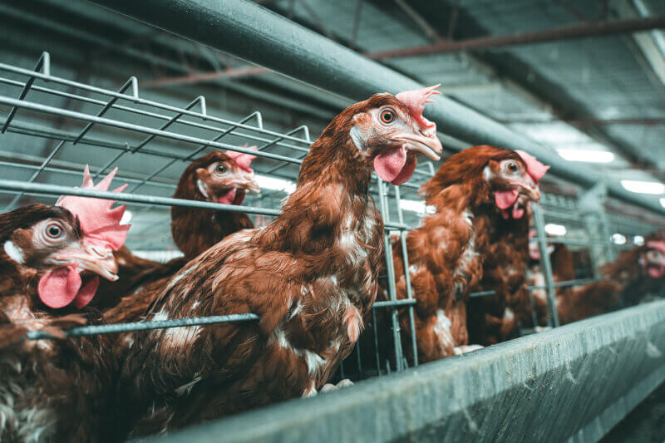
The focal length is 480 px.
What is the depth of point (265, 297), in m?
0.328
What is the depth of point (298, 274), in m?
0.343
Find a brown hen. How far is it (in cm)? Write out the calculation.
Pixel: (281, 281)
Endpoints: (149, 433), (431, 89)
Size in the image = √((431 − 149)² + (433 − 89)²) = 445 px
Actual size ≈ 33.0 cm
Distance = focal length × actual size ÷ size in the image = 480 × 33.0 ÷ 445 = 35.6 cm
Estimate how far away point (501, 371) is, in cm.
28.7
